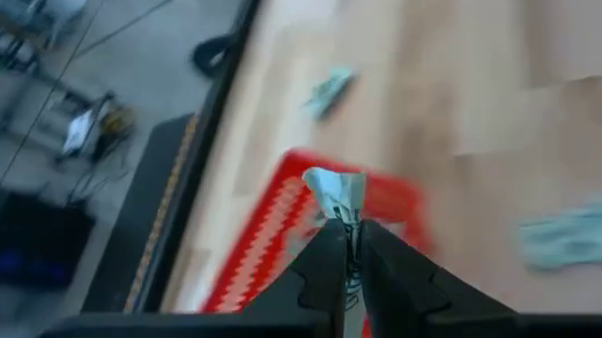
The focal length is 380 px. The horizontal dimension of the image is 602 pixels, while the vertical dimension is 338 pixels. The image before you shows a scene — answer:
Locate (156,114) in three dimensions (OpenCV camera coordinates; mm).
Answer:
(-946, -357, 2502)

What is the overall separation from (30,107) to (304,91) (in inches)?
152.56

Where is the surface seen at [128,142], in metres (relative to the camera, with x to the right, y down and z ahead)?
(-1.157, -0.179, 2.571)

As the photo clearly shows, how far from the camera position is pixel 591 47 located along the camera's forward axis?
226 millimetres

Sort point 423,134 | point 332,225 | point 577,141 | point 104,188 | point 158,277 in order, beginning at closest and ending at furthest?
point 332,225 < point 577,141 < point 423,134 < point 158,277 < point 104,188

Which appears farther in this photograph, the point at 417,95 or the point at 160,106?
the point at 160,106

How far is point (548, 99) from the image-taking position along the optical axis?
22.8 centimetres

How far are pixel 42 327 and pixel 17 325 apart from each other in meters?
0.30

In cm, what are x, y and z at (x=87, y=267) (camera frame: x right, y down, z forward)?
(-120.6, 55.6, 215.7)

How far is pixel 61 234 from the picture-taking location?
2.23 m

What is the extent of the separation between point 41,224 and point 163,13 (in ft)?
6.70

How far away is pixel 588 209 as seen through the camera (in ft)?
0.61

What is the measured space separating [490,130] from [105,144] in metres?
2.96

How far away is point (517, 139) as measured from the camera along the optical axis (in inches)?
9.02

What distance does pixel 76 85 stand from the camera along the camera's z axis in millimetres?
3410

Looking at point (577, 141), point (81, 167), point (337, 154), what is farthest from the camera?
point (81, 167)

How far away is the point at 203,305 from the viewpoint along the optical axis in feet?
0.82

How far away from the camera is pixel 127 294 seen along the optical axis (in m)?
1.81

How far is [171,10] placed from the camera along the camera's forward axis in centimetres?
321.0

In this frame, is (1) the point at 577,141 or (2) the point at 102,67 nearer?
(1) the point at 577,141

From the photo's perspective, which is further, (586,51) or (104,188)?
(104,188)

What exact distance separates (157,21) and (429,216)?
3.57 m

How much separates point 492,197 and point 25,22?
501.8 cm
